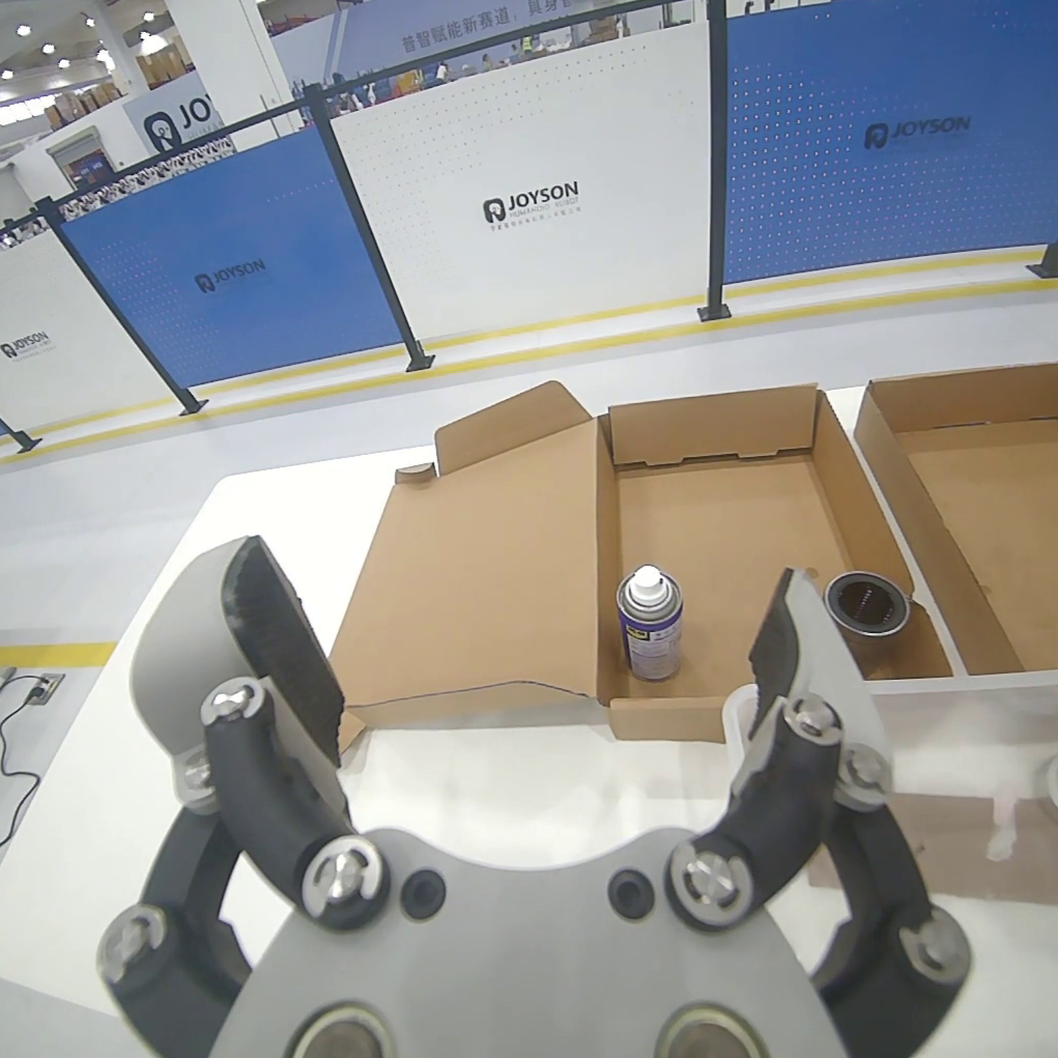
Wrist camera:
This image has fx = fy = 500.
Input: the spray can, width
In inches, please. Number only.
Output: 1.6
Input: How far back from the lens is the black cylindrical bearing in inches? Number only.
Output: 13.0
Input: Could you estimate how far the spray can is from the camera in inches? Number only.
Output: 12.8
